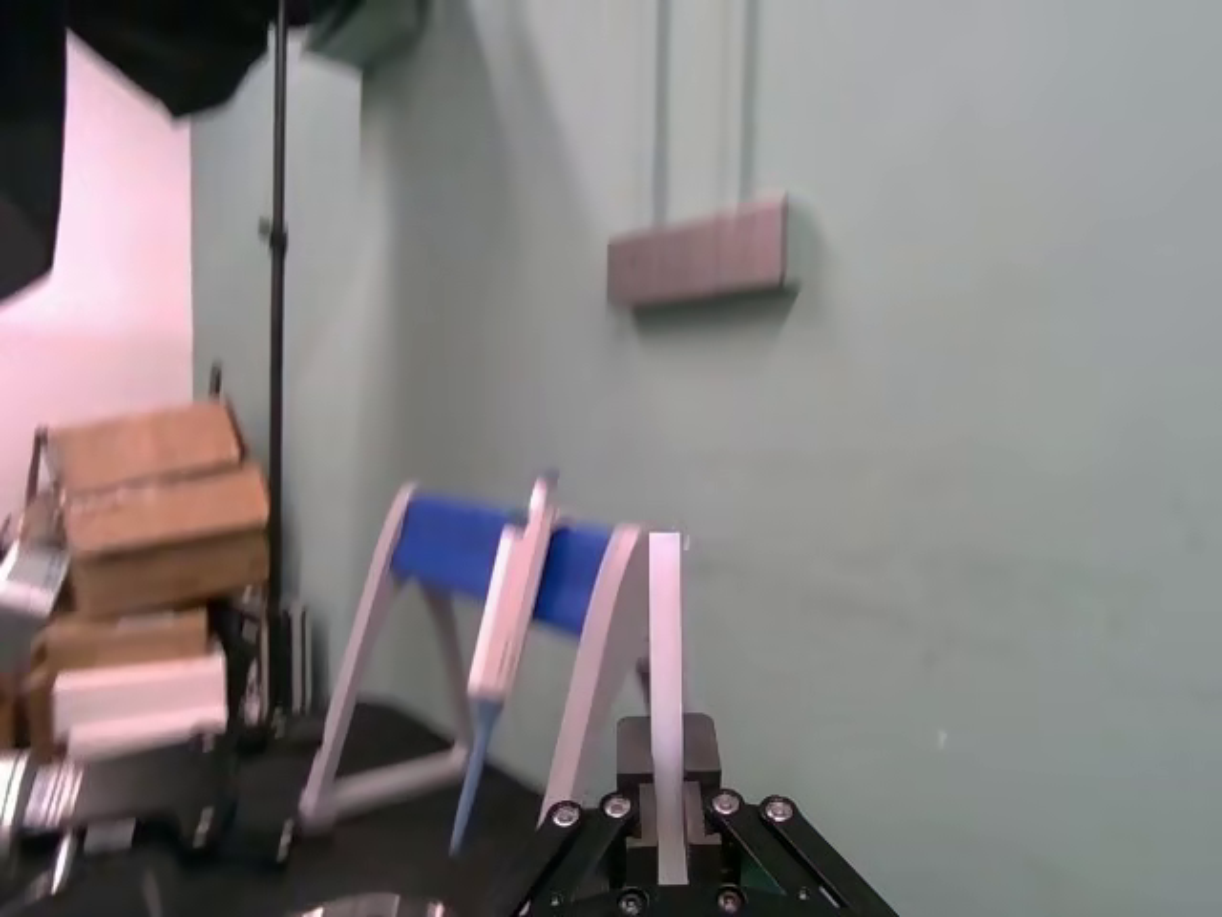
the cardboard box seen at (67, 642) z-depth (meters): 1.53
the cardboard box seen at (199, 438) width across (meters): 0.15
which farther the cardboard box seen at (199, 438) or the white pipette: cardboard box
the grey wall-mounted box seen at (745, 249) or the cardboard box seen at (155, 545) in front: grey wall-mounted box
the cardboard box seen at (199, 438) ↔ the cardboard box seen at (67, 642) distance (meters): 0.50
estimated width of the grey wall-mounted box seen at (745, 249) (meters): 0.09
